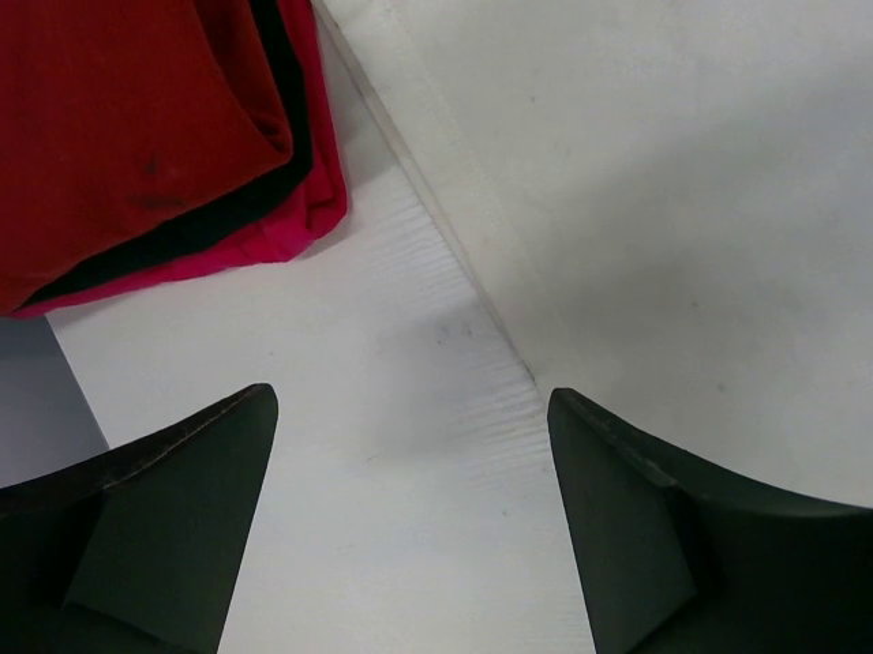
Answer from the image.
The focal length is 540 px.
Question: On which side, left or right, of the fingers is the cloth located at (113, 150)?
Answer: left

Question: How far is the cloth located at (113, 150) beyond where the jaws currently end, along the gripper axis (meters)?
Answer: 0.052

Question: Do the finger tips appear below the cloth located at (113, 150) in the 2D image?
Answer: yes

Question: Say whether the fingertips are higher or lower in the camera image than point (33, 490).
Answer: higher

